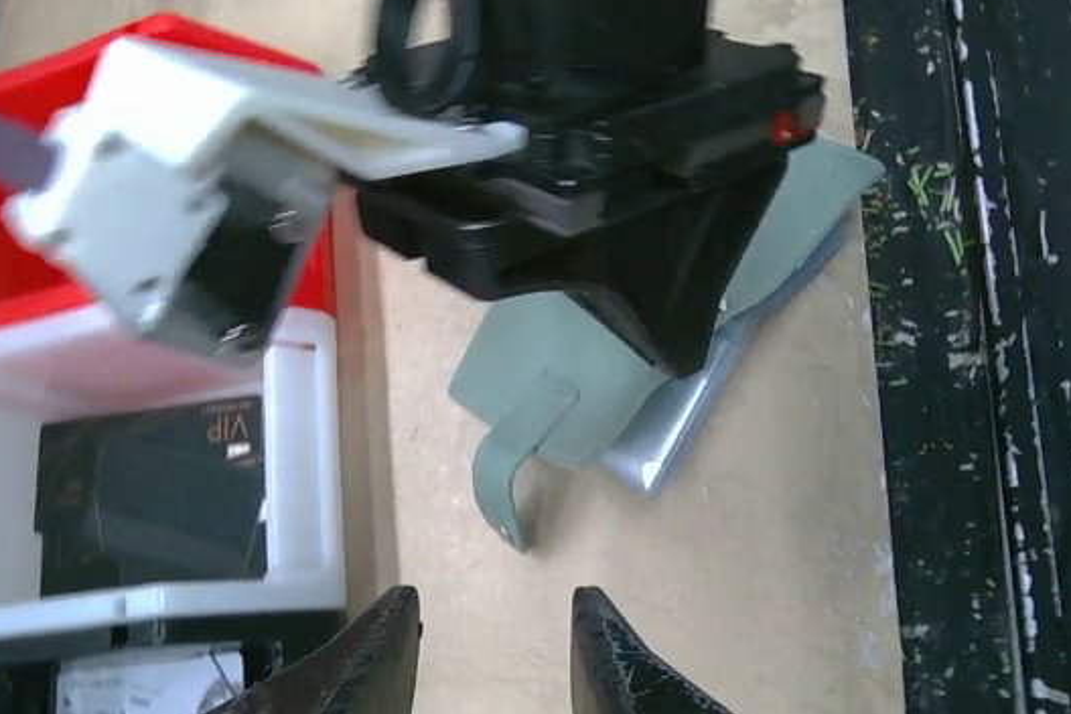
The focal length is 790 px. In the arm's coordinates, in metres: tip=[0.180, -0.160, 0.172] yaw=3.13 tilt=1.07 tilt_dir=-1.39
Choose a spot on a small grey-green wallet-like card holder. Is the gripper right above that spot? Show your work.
Small grey-green wallet-like card holder: pixel (556, 388)
Spot straight below the gripper: (655, 627)
Gap right in the image: about -0.028 m
Gap up in the image: about 0.087 m
Image right, in the arm's axes = (cos(yaw), sin(yaw)) = (cos(3.13), sin(3.13)) = (-1.000, 0.012)
Image up, in the arm's axes = (-sin(yaw), cos(yaw)) = (-0.012, -1.000)
Move = gap right * image right + gap up * image up = -0.028 * (-1.000, 0.012) + 0.087 * (-0.012, -1.000) = (0.027, -0.087) m
Goal = tip + move = (0.180, -0.160) + (0.027, -0.087) = (0.207, -0.247) m
Length of the move = sqrt(0.027^2 + (-0.087)^2) = 0.091 m
Lined up (within 0.02 m)? 0.091 >= 0.02, so no
